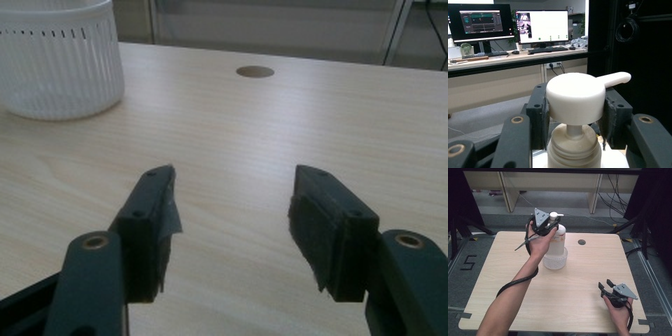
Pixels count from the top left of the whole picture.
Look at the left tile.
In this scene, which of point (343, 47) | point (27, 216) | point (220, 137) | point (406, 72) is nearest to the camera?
point (27, 216)

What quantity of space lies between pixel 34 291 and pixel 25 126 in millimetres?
275

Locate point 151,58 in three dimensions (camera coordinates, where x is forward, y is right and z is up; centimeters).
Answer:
(45.4, -11.0, 16.6)

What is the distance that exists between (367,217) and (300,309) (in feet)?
0.292

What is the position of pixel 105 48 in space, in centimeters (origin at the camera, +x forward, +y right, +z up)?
(27.6, -11.0, 11.1)

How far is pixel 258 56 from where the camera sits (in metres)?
0.452

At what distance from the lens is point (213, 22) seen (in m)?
1.577

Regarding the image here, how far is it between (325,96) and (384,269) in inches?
11.70

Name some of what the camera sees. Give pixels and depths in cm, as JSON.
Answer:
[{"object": "cup", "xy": [47, 59], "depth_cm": 25.2}]

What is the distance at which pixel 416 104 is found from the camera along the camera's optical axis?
0.319 metres

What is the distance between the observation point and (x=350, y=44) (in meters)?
1.462

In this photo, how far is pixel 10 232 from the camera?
17.4 centimetres

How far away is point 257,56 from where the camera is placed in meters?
0.452

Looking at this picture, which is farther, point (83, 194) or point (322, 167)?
point (322, 167)

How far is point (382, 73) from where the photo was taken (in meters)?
0.391

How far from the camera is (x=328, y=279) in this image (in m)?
0.077

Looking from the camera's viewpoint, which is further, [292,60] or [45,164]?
[292,60]

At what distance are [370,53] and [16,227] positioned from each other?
1.627 m
